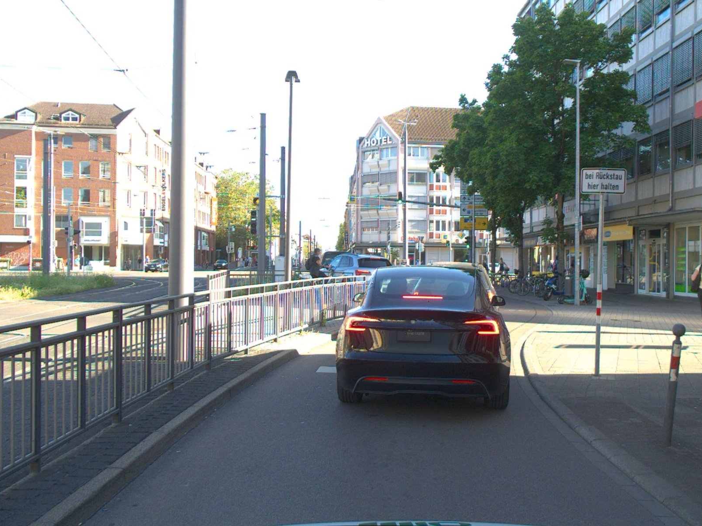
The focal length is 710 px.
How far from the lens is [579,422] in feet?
22.0

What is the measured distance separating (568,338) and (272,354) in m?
6.53

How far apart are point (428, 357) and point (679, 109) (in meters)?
26.1

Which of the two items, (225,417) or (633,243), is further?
(633,243)

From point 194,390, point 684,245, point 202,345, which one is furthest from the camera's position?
point 684,245

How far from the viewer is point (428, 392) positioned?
22.3 ft

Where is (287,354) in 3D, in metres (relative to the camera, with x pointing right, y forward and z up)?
(-0.95, 10.64, -1.31)

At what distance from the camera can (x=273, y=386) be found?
8554mm

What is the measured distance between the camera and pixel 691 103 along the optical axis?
27416 mm

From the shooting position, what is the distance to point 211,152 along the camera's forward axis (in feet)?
97.8

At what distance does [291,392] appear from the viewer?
27.0 ft

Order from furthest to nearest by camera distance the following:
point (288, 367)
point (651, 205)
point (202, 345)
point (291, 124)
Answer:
1. point (651, 205)
2. point (291, 124)
3. point (288, 367)
4. point (202, 345)

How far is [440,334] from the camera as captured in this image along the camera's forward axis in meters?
6.80

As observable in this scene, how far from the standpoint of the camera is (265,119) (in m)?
26.1

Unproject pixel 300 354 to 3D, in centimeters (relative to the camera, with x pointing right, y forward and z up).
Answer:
(-79, 1116, -137)

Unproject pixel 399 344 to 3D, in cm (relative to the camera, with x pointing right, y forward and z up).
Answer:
(47, 684, -75)

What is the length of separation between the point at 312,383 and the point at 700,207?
19.2m

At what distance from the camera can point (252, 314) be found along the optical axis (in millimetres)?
10441

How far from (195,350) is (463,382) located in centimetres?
323

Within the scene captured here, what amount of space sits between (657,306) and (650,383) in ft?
55.0

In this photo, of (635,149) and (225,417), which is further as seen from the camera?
(635,149)

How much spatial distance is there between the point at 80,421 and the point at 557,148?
25.2 meters
